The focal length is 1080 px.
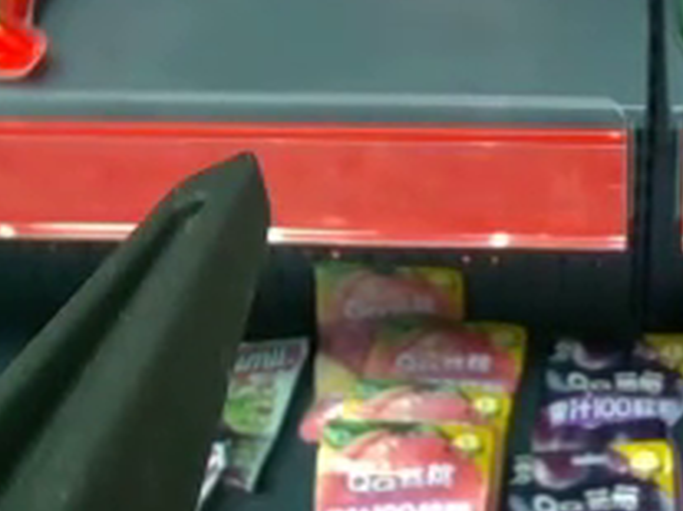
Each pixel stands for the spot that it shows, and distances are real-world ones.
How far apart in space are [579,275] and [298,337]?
0.217 meters

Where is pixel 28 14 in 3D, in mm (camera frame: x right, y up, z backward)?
(-109, 87, -429)

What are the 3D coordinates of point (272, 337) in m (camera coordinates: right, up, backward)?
(-0.048, -0.065, -0.871)

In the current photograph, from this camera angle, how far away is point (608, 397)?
748 millimetres

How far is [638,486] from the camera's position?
692 millimetres

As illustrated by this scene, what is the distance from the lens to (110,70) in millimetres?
404

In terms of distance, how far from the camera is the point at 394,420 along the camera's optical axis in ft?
2.450

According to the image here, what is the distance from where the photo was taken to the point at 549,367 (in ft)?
2.553

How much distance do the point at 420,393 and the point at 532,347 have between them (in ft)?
0.308

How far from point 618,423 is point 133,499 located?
67.3 cm

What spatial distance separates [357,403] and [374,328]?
0.081 m

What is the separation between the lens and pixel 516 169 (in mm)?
351

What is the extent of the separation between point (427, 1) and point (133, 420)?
339 millimetres

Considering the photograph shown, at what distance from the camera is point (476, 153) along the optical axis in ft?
1.157

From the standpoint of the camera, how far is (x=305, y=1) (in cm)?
42.6

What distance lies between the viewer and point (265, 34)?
41.1 centimetres

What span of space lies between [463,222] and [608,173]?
0.168 feet

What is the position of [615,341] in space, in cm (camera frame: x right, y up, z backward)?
(20.1, -6.5, -78.0)
